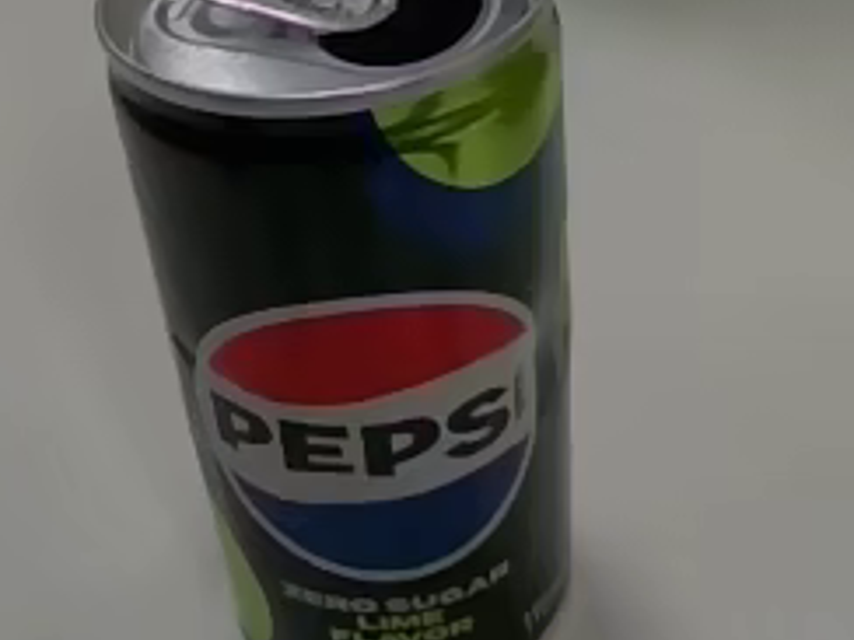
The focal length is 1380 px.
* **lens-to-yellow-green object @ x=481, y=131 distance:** 6 inches
